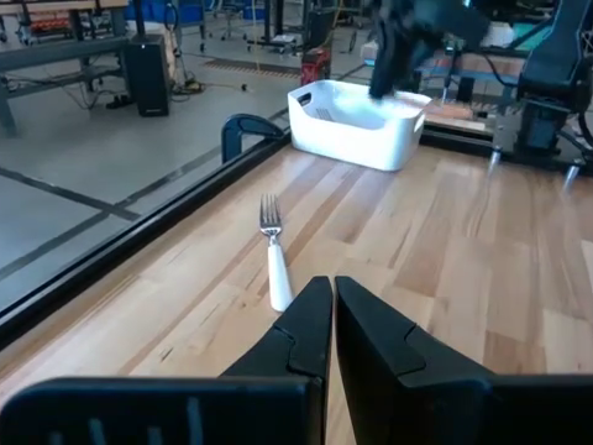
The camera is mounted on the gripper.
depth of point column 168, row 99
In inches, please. 139.6 in
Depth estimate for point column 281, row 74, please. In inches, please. 198.7 in
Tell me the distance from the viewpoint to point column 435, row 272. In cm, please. 38.6 cm
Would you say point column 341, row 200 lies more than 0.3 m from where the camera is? yes
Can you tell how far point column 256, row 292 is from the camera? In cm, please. 35.6 cm
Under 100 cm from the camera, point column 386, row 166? yes
